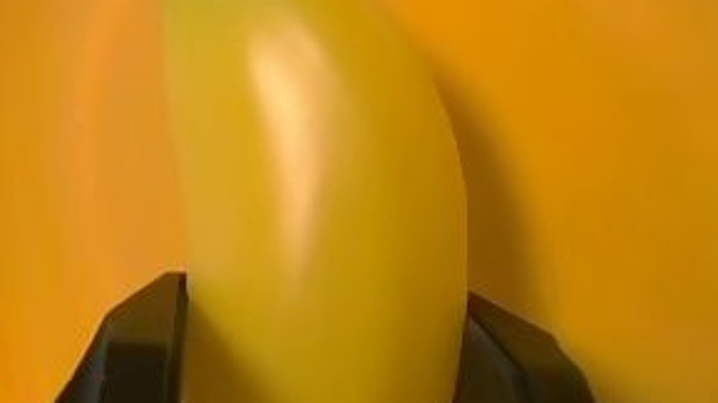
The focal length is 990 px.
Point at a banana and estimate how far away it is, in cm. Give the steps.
Location: (314, 138)
Edges: (189, 272), (465, 253)
Size in pixels = √((465 - 189)² + (272 - 253)²) = 277 px
True size ≈ 3.1 cm
Depth = focal length · true size / size in pixels = 990 · 3.1 / 277 = 11.1 cm
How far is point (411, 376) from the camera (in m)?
0.11
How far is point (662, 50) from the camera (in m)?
0.11
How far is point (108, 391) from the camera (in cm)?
9.3
